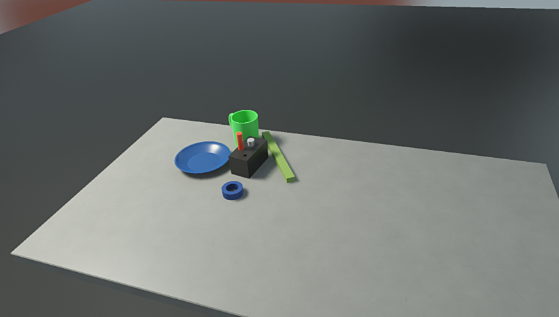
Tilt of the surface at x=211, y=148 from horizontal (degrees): 28
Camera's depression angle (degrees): 35
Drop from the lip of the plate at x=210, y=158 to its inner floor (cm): 1.8
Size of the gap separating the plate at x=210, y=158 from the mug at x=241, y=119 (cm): 3.3
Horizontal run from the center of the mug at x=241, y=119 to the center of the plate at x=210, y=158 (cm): 14.8
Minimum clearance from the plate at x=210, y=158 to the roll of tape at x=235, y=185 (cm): 6.7
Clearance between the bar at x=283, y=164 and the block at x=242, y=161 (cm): 1.2
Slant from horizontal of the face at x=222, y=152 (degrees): 30
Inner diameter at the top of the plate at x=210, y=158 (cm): 14.7
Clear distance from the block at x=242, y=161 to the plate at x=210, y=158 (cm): 2.4
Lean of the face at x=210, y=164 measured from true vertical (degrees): 89
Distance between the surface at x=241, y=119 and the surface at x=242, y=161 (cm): 20.3
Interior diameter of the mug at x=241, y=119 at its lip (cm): 7.2
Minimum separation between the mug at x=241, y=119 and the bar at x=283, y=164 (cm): 1.5
